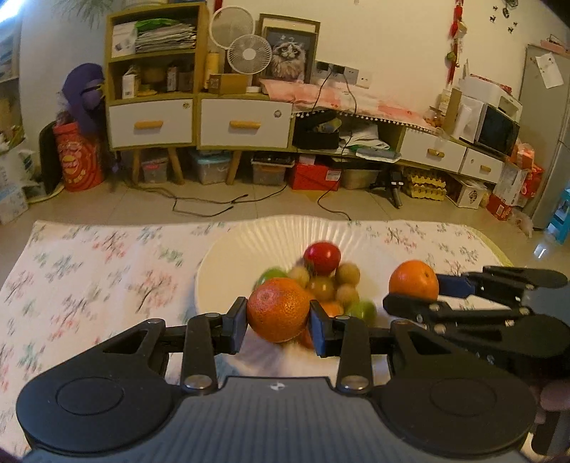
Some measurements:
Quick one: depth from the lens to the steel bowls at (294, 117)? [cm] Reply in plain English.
No steel bowls in view, so I can't say.
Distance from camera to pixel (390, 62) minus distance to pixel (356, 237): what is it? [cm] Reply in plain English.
Just about 77.8 cm.
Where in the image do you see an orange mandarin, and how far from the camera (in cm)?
(279, 309), 13.2 cm
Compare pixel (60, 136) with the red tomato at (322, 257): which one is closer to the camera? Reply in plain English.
The red tomato at (322, 257) is nearer the lens.
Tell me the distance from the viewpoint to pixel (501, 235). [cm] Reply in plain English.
119.6 cm.
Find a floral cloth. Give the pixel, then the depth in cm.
(89, 271), 25.3 cm
